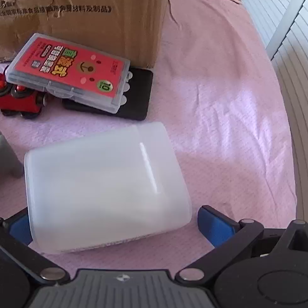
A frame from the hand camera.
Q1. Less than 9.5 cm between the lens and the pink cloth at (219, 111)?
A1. No

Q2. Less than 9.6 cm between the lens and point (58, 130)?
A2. No

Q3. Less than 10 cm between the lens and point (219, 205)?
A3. No

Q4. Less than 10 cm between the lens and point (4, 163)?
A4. No

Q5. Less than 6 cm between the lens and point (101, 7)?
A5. No

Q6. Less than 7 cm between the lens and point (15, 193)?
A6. No

